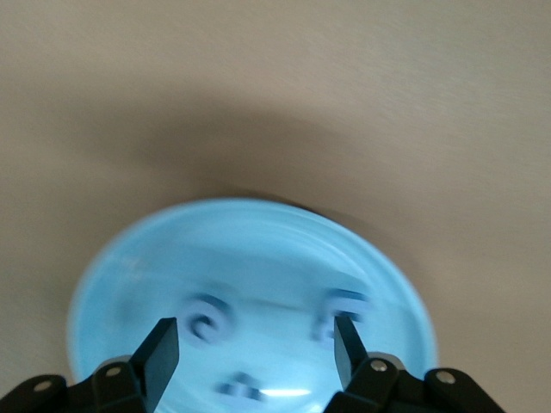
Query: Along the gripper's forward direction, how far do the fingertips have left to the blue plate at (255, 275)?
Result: About 2.5cm, forward only.
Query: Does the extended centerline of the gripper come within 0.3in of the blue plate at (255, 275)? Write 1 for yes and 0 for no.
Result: 0
